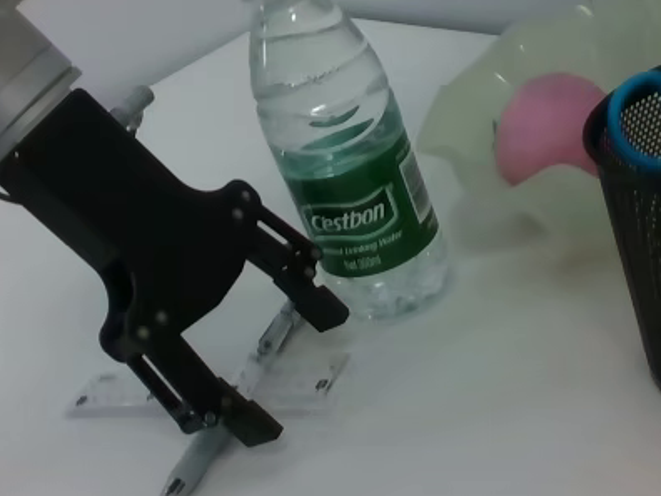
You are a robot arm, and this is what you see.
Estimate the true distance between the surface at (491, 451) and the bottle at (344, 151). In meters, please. 0.135 metres.
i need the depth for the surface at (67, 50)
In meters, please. 0.880 metres.
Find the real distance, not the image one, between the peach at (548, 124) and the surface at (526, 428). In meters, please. 0.154 metres.
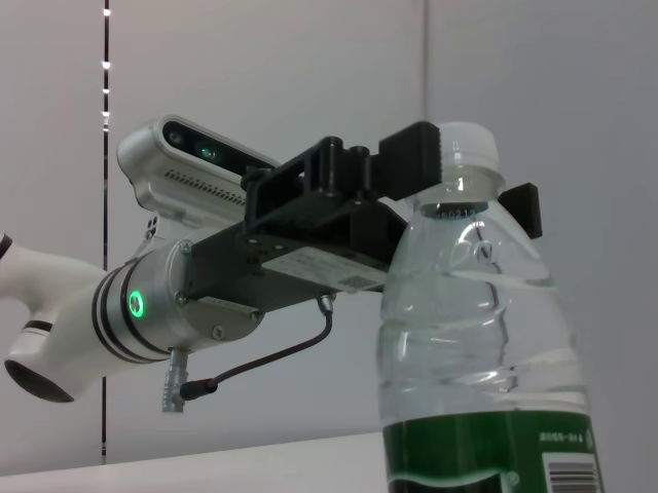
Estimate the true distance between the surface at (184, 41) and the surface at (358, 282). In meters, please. 0.617 metres.
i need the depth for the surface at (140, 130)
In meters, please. 0.302 metres.
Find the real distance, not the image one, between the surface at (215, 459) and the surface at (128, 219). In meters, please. 0.298 metres.
